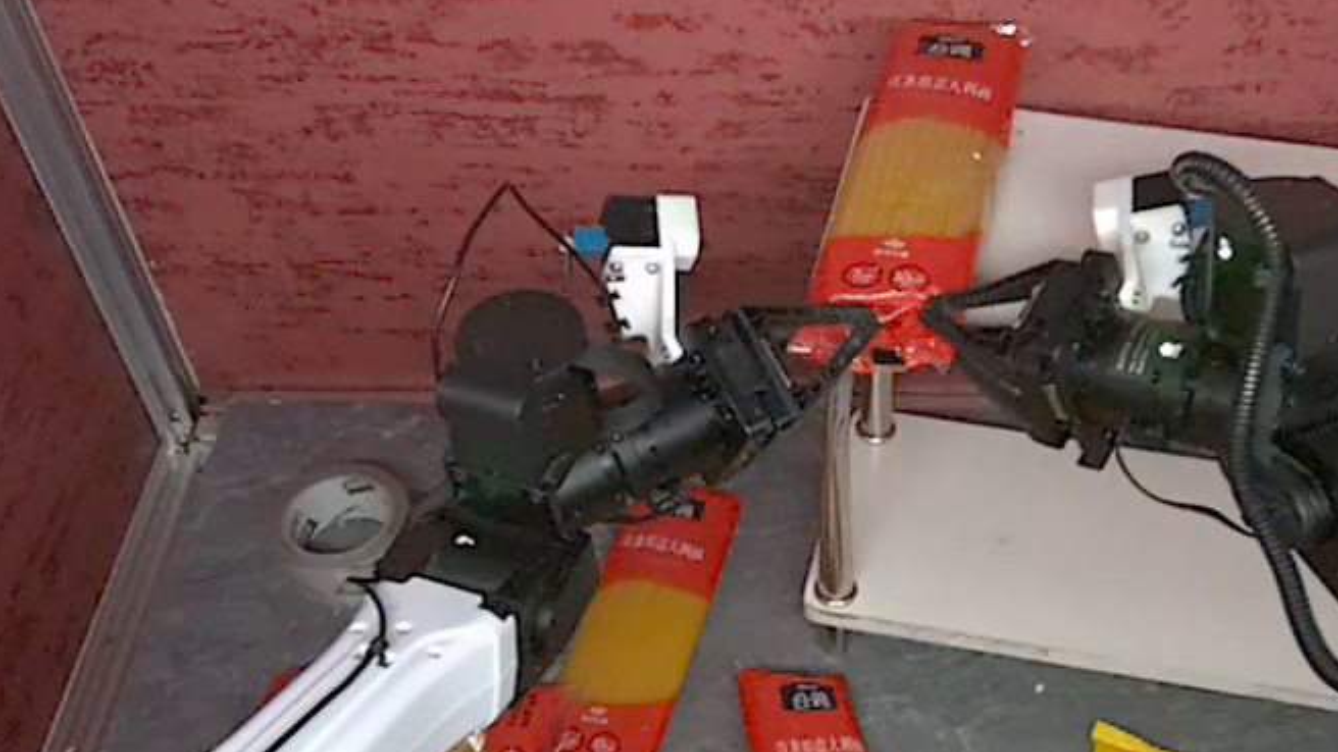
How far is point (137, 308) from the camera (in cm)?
116.0
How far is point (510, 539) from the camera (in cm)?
68.3
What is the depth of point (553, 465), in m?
0.66
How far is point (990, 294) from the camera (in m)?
0.74
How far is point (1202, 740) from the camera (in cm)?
103.3
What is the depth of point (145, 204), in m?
1.12
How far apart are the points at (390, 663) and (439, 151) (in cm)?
60.4
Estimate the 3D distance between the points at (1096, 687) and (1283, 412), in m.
0.46
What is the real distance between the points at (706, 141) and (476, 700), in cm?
57.6
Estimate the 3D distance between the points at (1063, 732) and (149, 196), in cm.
78.4
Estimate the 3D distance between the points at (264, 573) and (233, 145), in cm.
31.4
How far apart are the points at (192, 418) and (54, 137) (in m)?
0.28
